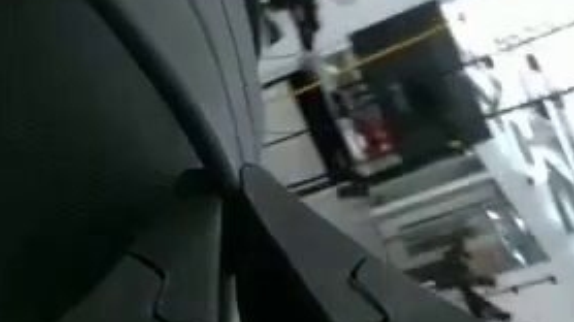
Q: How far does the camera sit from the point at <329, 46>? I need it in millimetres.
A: About 2795 mm.
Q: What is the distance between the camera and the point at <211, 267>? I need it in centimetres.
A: About 7.2 cm.
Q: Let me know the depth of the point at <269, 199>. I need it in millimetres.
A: About 93 mm.
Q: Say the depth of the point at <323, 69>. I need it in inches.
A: About 106.0 in.
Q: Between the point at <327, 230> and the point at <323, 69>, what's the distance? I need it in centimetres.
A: About 263.7 cm.
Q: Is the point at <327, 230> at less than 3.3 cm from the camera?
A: Nope.
